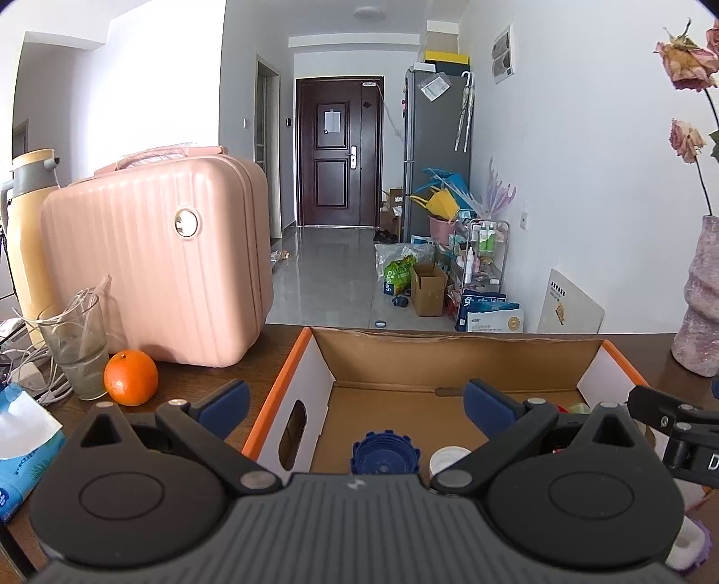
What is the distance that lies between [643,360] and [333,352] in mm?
466

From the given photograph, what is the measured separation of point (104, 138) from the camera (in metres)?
2.132

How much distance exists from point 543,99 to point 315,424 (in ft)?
5.516

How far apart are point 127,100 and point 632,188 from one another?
3392 mm

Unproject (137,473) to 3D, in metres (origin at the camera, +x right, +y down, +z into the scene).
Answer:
(-0.046, 0.036, 0.052)

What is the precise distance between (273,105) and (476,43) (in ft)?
7.754

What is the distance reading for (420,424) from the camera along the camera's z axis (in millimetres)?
298

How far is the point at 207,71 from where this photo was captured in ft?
6.384

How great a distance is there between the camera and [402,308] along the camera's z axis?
2.323m

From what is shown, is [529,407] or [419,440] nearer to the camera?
[529,407]

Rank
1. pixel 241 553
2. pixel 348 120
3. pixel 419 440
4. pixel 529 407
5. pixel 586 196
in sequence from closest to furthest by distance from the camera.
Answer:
pixel 241 553, pixel 529 407, pixel 419 440, pixel 586 196, pixel 348 120

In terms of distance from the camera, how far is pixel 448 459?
23.7 centimetres

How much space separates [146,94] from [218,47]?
0.735 metres

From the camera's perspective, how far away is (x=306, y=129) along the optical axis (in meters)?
4.109

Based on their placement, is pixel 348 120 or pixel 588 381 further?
pixel 348 120

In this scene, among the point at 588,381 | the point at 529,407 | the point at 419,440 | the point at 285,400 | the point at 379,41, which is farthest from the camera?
the point at 379,41

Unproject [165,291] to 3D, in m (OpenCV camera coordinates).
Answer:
(-0.202, -0.008, 0.312)

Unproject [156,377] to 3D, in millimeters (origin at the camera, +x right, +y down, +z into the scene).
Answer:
(-217, 84, 310)

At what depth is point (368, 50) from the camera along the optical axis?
354.3 cm

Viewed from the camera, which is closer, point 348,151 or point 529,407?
point 529,407

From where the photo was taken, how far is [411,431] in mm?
289

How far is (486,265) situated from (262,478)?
194.9 cm

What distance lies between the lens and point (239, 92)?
2395 mm
